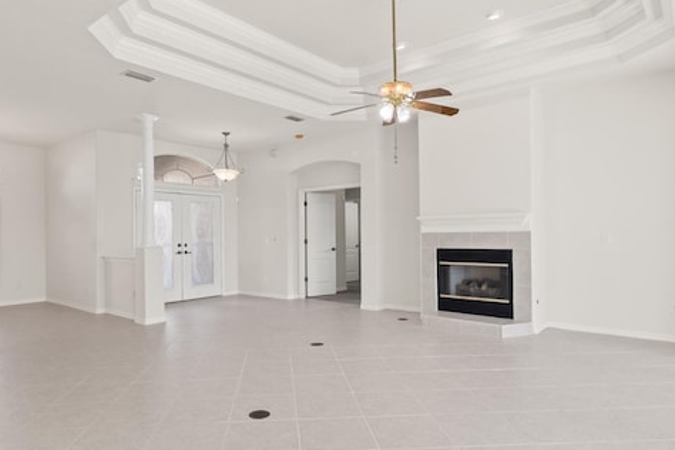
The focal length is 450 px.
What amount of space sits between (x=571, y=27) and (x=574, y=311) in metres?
3.24

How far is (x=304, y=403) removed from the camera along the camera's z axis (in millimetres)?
3334

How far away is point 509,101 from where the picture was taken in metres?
5.66

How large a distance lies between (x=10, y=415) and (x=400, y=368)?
3136 mm

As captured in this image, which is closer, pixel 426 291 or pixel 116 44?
pixel 116 44

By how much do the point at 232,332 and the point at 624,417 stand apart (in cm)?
407

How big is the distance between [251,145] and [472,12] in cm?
511

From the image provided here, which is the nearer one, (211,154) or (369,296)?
(369,296)

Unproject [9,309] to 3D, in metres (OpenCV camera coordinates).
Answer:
(-5.58, 1.44, 7.22)

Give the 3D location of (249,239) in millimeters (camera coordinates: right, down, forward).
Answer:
(-1816, 307, 9128)

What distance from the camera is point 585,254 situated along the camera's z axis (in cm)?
566

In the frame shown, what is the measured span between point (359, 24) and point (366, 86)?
1.54m

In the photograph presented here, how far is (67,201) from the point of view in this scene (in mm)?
7537

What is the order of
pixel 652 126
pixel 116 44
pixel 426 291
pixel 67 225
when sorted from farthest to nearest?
1. pixel 67 225
2. pixel 426 291
3. pixel 652 126
4. pixel 116 44

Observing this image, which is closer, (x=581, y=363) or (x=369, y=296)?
(x=581, y=363)

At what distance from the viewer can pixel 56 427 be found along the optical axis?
9.27 feet

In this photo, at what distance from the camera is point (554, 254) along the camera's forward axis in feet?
19.2

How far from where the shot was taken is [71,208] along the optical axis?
744cm

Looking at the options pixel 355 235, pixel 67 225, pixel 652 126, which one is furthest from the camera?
pixel 355 235

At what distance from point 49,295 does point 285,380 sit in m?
6.52

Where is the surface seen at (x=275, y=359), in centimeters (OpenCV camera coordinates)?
(-63, 134, 447)

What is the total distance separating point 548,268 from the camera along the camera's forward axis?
590 centimetres

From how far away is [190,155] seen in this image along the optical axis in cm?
843
